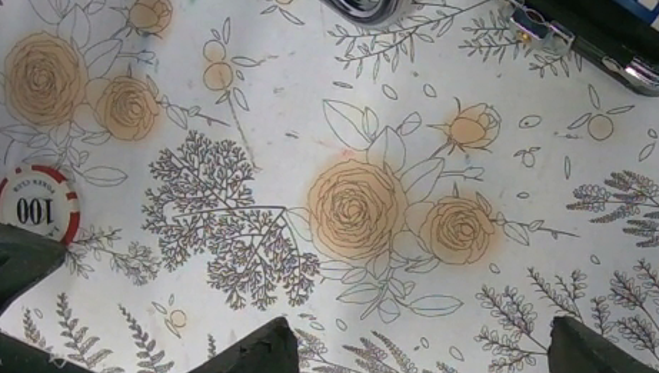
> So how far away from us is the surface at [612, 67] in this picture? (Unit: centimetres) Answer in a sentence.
The distance from the camera to the surface at [612, 67] is 19.3 cm.
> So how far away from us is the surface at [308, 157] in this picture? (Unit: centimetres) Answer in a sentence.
The distance from the camera to the surface at [308, 157] is 25.3 cm.
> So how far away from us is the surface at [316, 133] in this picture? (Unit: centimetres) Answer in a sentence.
The distance from the camera to the surface at [316, 133] is 25.2 cm.
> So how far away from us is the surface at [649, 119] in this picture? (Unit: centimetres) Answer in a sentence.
The distance from the camera to the surface at [649, 119] is 21.3 cm.
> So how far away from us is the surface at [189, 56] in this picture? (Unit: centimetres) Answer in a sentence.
The distance from the camera to the surface at [189, 56] is 26.9 cm.
